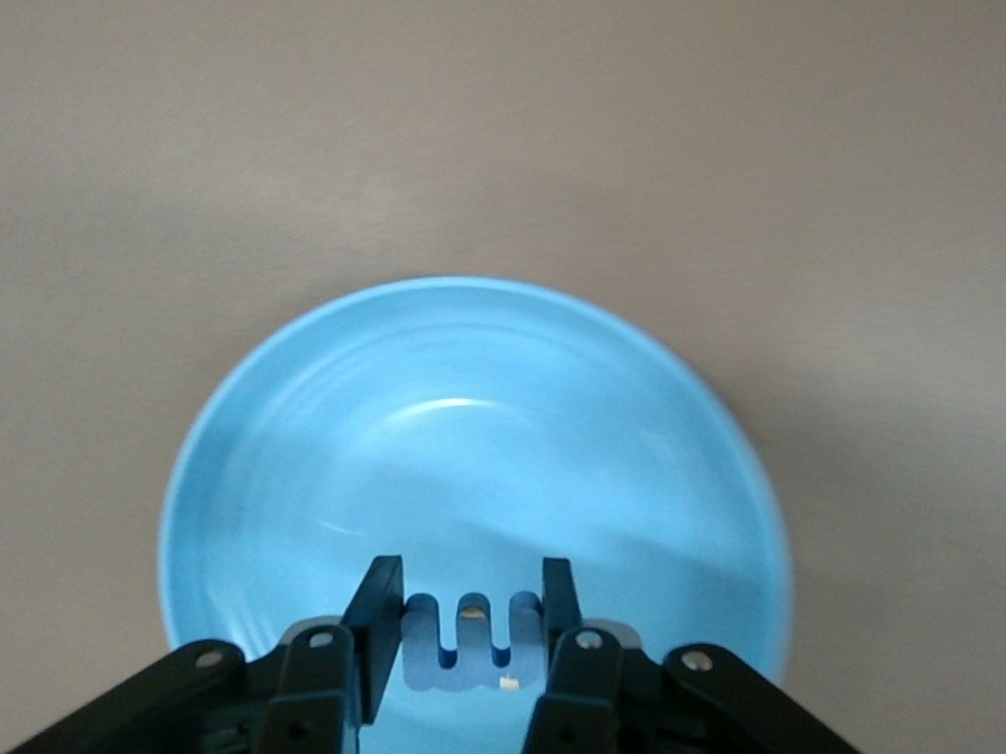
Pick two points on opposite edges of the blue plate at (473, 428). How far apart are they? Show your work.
Physical span ~ 18.0 cm
Edge pixels: (178, 459), (766, 483)
Apparent span = sqrt((766 - 178)**2 + (483 - 459)**2) = 588 px
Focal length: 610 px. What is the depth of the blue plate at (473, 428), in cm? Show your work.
Distance from the camera = focal length * physical span / apparent span = 610 * 18.0 / 588 = 18.7 cm
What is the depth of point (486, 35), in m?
0.197
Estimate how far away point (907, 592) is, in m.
0.202
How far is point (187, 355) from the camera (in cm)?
21.7
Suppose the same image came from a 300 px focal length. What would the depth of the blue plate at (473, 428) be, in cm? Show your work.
Distance from the camera = focal length * physical span / apparent span = 300 * 18.0 / 588 = 9.2 cm
